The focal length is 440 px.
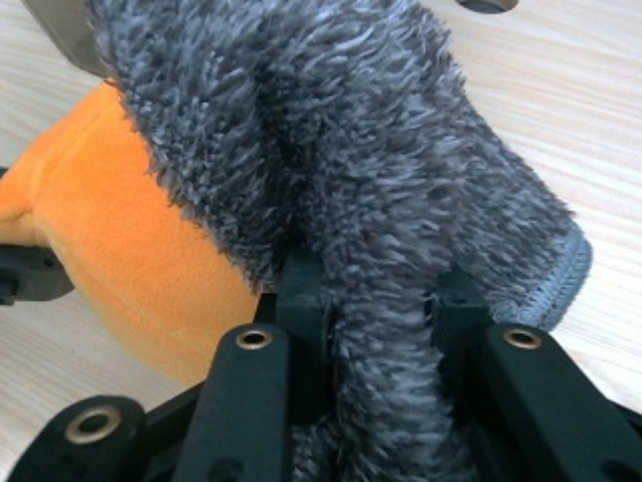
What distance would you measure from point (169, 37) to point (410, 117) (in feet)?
0.13

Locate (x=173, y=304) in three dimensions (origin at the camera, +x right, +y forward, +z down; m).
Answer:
(-0.033, 0.098, 0.014)

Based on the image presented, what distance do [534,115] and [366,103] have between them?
23.4cm

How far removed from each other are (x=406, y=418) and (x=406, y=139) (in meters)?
0.05

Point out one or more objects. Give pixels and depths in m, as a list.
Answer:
- grey sock [352,151]: 0.074 m

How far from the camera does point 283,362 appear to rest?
64mm

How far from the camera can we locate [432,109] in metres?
0.07

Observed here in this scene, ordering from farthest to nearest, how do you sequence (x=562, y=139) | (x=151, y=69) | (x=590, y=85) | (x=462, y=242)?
(x=590, y=85) > (x=562, y=139) > (x=462, y=242) > (x=151, y=69)

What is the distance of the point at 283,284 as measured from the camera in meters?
0.08

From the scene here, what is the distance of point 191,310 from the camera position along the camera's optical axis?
98 millimetres

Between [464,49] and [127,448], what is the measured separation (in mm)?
316

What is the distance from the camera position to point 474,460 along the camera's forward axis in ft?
0.23

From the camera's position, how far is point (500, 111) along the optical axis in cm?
26.5

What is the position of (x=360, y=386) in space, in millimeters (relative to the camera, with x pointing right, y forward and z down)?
(7, 73, 24)

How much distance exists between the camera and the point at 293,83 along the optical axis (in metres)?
0.07

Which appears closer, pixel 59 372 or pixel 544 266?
pixel 544 266

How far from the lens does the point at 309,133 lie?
0.08 metres

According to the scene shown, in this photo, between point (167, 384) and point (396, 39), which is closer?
point (396, 39)
